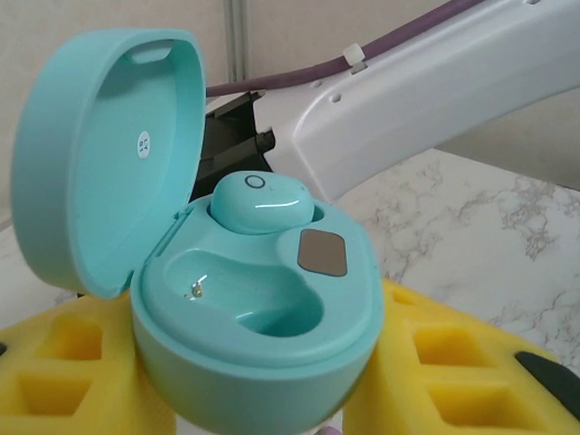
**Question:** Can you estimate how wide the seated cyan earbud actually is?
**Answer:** Around 0.023 m across.

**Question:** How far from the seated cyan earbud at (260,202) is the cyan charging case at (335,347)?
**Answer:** 0.038 m or so.

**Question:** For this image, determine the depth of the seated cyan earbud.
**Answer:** It's about 0.089 m away.

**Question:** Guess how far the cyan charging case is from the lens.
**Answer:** Looks like 0.056 m.

